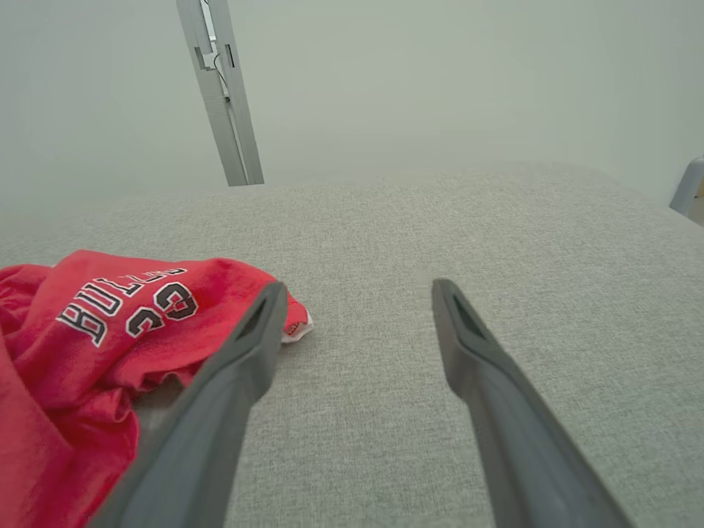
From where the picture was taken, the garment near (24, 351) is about 6.1 in away.
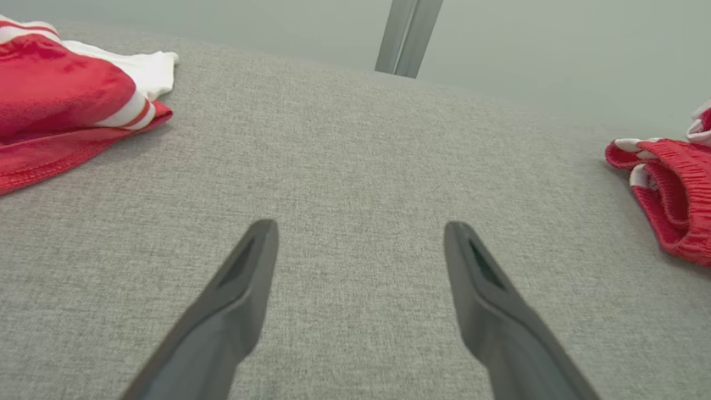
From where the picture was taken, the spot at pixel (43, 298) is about 5.8 in away.
